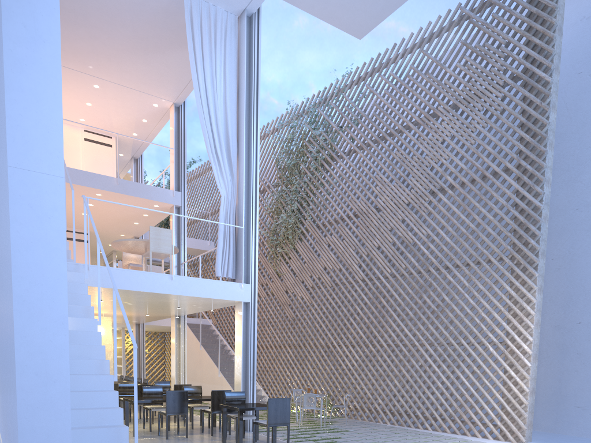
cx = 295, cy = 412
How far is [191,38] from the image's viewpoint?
4.02 metres

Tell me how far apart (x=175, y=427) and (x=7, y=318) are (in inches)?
104

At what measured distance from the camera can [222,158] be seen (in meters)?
4.28

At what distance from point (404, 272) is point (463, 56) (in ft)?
6.71

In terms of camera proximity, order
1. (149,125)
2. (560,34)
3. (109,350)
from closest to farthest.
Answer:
1. (560,34)
2. (109,350)
3. (149,125)

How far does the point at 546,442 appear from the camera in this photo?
4426 millimetres

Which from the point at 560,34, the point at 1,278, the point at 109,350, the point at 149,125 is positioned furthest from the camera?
the point at 149,125

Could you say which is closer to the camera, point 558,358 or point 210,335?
point 558,358

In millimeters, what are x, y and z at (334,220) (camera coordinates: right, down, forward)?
(493, -2435, 6011)

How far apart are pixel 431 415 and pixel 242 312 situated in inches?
88.7

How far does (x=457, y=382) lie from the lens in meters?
4.73

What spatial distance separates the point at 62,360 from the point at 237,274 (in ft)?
9.14

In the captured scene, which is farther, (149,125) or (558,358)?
(149,125)

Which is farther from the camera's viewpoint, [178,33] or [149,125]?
[149,125]

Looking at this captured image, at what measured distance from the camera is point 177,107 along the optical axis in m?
5.78

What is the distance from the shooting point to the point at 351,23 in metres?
4.60

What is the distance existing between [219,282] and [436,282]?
3262 mm

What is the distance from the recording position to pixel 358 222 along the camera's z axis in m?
5.63

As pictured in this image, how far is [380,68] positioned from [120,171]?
4507 mm

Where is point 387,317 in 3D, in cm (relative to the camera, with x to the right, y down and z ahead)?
(104, -107, 536)

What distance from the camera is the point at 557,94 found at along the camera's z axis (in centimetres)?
408

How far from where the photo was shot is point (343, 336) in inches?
233

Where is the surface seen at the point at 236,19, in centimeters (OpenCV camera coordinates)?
(-53, -349, 423)
